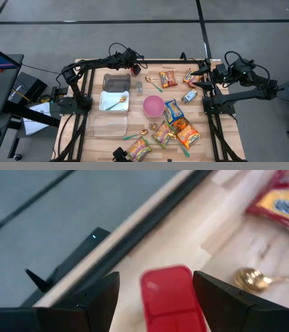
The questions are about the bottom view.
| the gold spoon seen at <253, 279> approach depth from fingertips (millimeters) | 62 |
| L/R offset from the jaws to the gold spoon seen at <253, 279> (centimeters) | 12.4 to the right |
